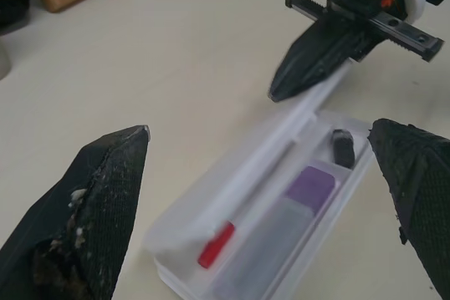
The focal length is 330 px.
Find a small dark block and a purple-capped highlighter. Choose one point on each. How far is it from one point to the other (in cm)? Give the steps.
Small dark block: at (343, 148), depth: about 27.3 cm
Purple-capped highlighter: at (305, 187), depth: about 25.9 cm
Difference across the image: about 4.5 cm
Depth difference = 27.3 - 25.9 = 1.4 cm
Straight-line distance = sqrt(difference across the image^2 + depth difference^2) = sqrt(4.5^2 + 1.4^2) = 4.7 cm
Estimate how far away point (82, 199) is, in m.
0.062
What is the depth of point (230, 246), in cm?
23.0
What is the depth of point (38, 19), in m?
0.503
